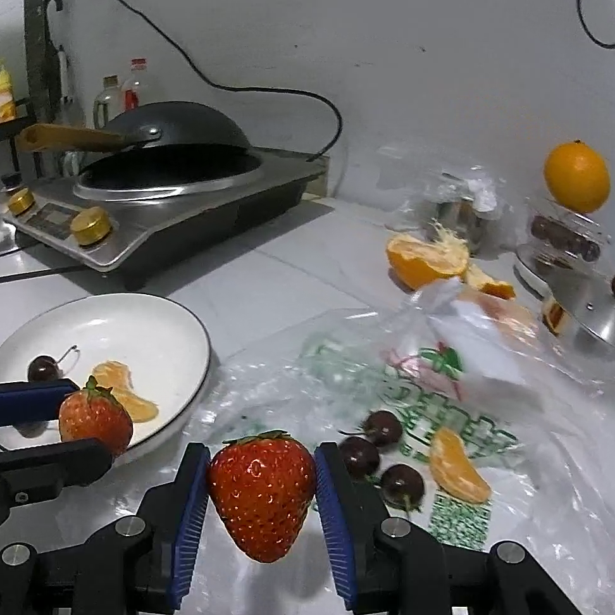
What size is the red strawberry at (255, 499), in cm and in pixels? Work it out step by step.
Actual size ~ 3.1 cm
Opposite edges: (221, 517), (314, 470)
Size in the image = sqrt((314 - 221)**2 + (517 - 470)**2) = 104 px
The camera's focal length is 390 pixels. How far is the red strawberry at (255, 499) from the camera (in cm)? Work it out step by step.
Depth = focal length * actual size / size in the image = 390 * 3.1 / 104 = 11.6 cm
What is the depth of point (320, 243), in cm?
50.7
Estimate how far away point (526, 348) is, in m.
0.194
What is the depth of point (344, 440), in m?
0.234
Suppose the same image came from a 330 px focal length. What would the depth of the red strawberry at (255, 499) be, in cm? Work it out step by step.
Depth = focal length * actual size / size in the image = 330 * 3.1 / 104 = 9.8 cm
